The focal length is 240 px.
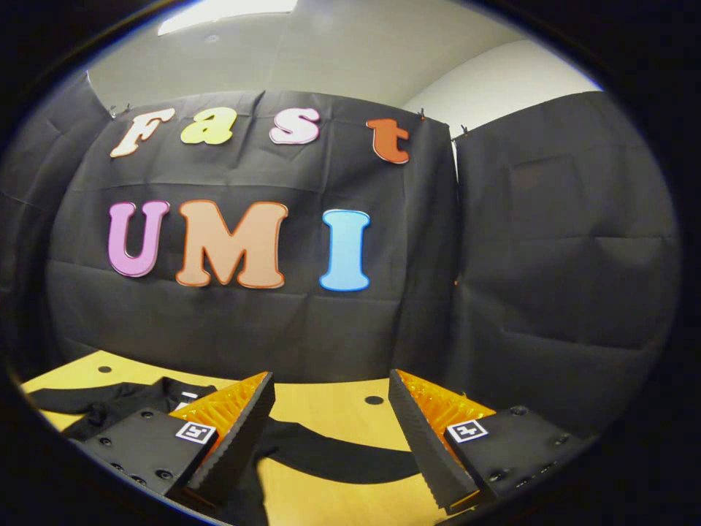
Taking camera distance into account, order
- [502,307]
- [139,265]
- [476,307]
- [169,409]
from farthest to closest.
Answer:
[476,307] > [502,307] > [139,265] > [169,409]

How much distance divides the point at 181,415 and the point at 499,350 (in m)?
0.909

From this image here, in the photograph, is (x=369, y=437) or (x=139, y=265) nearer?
(x=369, y=437)

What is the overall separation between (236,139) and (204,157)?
145mm

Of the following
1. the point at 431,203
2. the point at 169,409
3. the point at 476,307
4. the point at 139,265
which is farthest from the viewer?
the point at 431,203

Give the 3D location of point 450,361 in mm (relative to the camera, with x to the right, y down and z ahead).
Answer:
(431, 454, 871)

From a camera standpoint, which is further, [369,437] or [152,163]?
[152,163]

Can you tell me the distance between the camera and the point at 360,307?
0.772 meters

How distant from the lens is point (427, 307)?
2.833ft

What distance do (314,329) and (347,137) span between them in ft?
2.777

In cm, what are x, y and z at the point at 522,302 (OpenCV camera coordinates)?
(58.8, 12.8, 65.4)

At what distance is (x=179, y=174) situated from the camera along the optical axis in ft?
2.114

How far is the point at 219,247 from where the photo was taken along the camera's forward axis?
2.163 feet

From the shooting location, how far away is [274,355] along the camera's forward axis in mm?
671

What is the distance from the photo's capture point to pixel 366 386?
637 mm

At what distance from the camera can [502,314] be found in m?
0.717

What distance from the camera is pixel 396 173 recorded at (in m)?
0.916

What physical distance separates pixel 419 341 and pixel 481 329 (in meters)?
0.249

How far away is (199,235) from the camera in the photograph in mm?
643

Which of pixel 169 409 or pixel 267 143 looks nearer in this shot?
pixel 169 409

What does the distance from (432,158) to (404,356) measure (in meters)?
0.973

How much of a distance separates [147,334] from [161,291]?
0.186 metres

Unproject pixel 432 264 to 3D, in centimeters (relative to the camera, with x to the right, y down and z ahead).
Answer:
(31.9, -0.2, 89.7)
